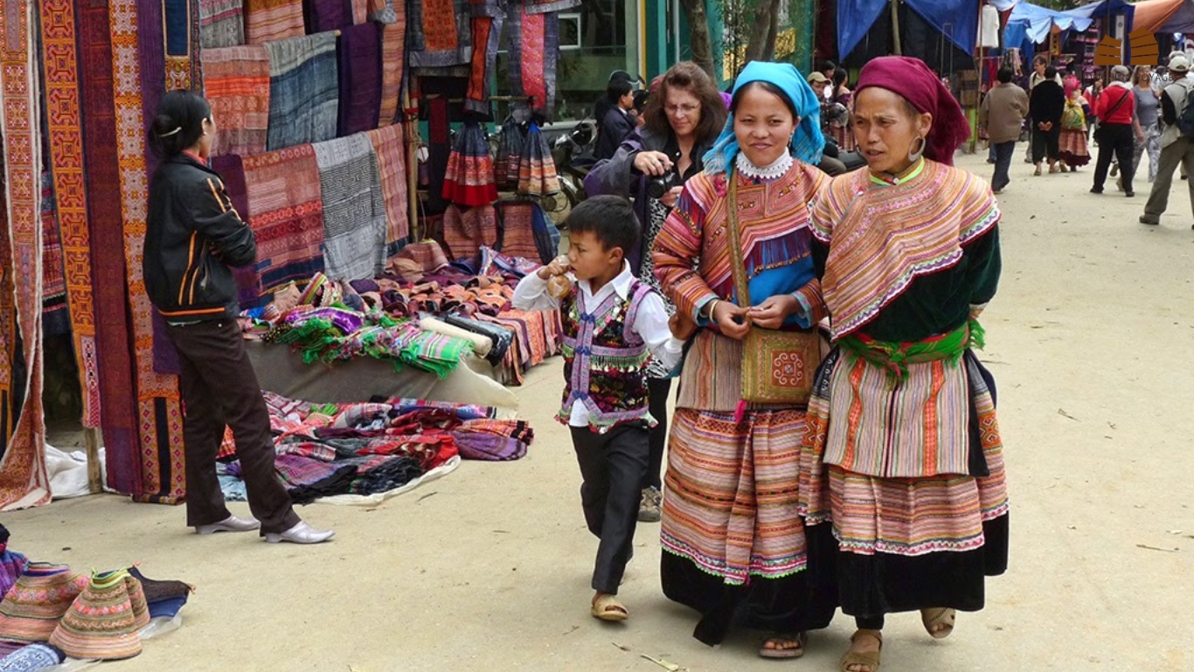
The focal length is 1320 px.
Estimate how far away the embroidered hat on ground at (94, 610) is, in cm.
379.5
